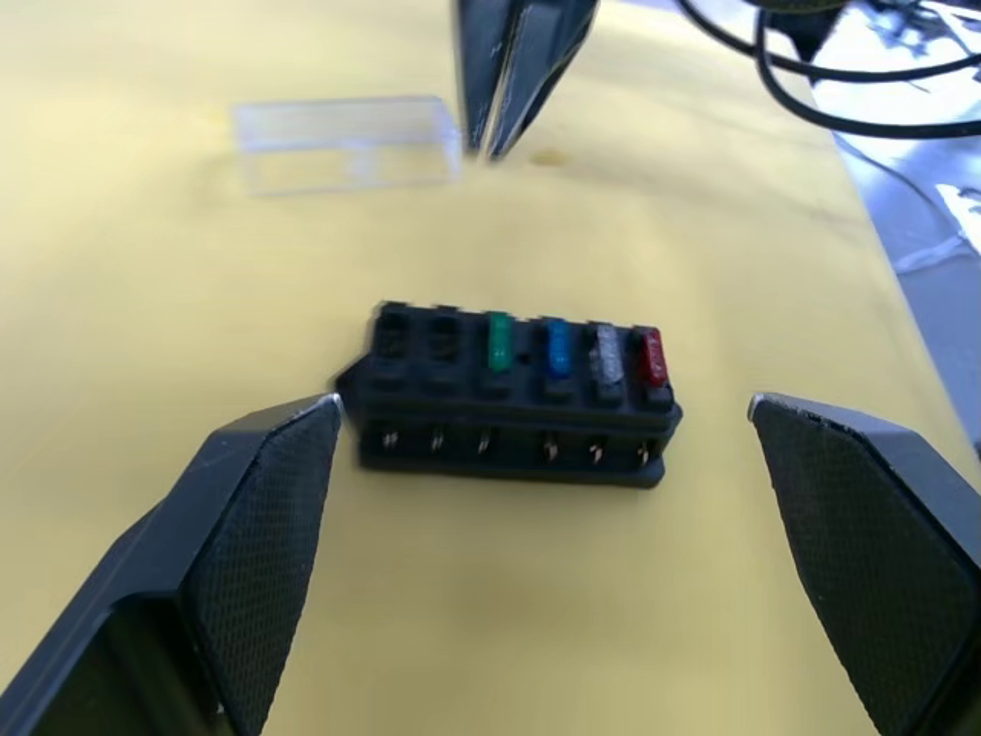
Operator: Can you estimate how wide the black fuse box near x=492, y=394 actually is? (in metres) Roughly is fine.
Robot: 0.05 metres
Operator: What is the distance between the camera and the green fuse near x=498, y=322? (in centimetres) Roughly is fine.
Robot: 18 centimetres
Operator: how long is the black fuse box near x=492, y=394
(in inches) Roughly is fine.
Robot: 4 inches
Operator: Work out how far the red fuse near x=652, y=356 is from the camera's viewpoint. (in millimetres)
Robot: 178 millimetres
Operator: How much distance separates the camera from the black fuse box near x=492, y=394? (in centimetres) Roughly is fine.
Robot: 17 centimetres
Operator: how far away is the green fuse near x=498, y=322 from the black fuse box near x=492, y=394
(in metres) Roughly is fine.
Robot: 0.02 metres
